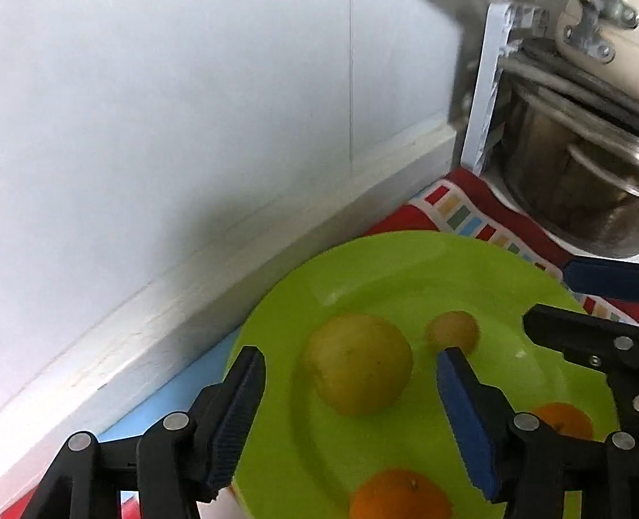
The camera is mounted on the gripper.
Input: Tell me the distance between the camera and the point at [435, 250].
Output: 221 millimeters from the camera.
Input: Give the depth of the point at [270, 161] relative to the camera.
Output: Depth: 180 millimeters.
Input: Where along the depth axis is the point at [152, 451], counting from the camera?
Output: About 65 millimeters from the camera.
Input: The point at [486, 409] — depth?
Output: The point at [486, 409] sits about 77 millimeters away.
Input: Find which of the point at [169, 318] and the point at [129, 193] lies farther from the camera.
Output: Probably the point at [169, 318].
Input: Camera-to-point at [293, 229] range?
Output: About 204 millimeters from the camera.
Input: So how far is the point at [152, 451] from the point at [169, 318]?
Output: Best guess: 108 millimeters.
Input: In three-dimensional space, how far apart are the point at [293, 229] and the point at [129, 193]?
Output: Estimated: 98 millimeters.
